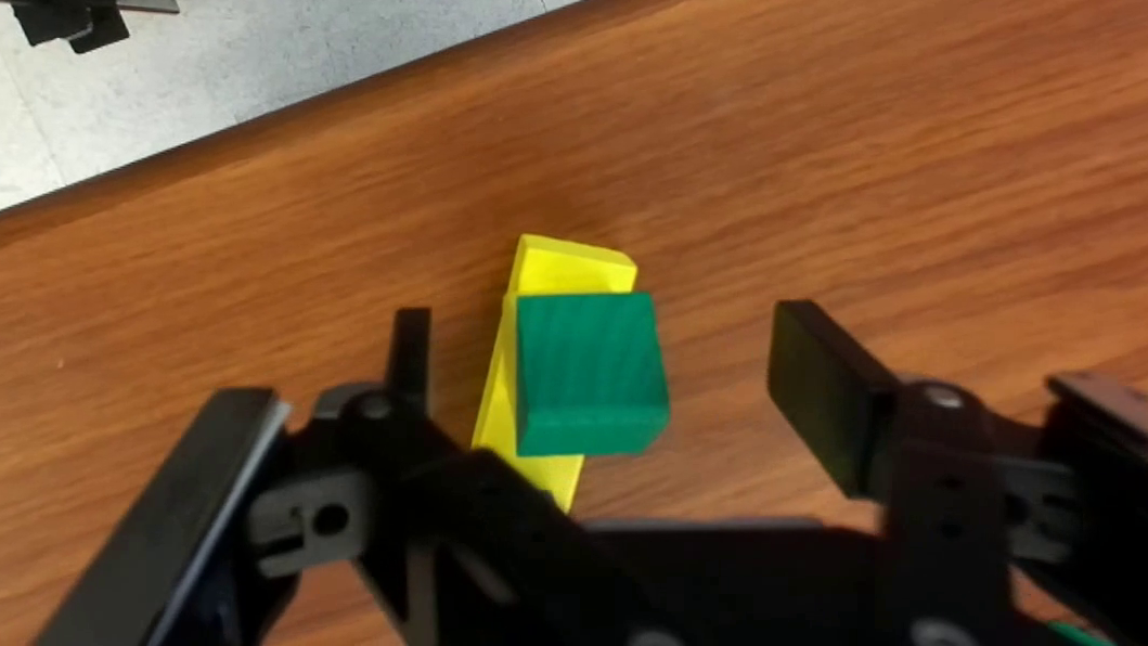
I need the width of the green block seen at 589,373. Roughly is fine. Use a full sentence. The real width of the green block seen at 589,373 is roughly 0.03 m.
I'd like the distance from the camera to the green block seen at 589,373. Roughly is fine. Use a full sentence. Measured from the camera, the green block seen at 589,373 is 0.18 m away.
